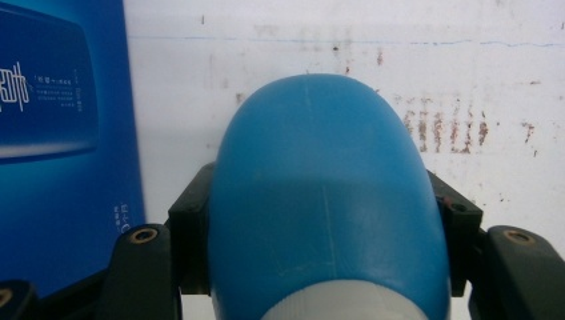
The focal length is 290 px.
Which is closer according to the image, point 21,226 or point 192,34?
point 21,226

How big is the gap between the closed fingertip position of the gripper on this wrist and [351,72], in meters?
0.123

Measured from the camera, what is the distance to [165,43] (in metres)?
0.203

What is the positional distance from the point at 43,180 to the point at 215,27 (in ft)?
0.453

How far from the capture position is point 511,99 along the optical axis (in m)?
0.209

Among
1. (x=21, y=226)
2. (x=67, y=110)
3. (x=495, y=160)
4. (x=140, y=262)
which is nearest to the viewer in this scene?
(x=140, y=262)

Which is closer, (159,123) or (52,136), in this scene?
(52,136)

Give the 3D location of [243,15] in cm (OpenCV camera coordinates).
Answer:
(-2.7, -10.0, 19.9)

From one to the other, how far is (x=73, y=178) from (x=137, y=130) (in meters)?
0.071

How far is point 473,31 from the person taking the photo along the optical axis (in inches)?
7.84

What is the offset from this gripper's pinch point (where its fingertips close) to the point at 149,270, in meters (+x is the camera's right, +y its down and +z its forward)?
(-0.037, 0.015, -0.055)

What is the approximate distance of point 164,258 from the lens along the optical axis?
0.062 metres

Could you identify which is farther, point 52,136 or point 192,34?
point 192,34

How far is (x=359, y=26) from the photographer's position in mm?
199

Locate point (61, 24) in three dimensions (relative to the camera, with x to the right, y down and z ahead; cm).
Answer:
(-10.9, -6.7, 14.2)

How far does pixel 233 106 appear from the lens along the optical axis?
211mm

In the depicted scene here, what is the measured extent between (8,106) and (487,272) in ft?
0.561

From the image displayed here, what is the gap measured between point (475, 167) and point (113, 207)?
260mm

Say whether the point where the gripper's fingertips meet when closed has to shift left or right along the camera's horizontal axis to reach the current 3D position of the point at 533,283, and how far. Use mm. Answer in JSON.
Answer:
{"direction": "right", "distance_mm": 38}

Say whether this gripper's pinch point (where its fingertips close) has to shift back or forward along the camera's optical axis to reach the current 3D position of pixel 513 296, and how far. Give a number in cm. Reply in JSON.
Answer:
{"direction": "back", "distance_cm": 6.0}

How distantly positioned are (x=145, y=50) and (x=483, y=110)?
0.812ft

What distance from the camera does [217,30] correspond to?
201 millimetres

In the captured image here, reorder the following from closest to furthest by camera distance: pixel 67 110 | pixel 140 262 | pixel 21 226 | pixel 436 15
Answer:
pixel 140 262 < pixel 21 226 < pixel 67 110 < pixel 436 15

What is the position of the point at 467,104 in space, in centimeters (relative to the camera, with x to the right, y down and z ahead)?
(13.5, -4.1, 21.0)

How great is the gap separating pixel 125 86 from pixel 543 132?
305 mm

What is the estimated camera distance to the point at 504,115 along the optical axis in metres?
0.212

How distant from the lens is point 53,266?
0.140 metres
